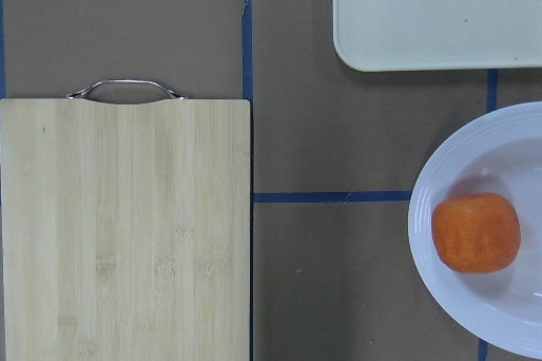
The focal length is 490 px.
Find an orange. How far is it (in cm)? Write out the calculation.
Pixel: (476, 226)
Endpoints: (432, 232), (520, 232)
Size in pixels = 520 - 432 = 88 px
Physical size ≈ 8.3 cm
Depth = focal length × physical size / size in pixels = 490 × 8.3 / 88 = 46.2 cm
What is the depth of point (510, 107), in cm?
45.7
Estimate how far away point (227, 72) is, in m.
0.481
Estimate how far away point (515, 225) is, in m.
0.461
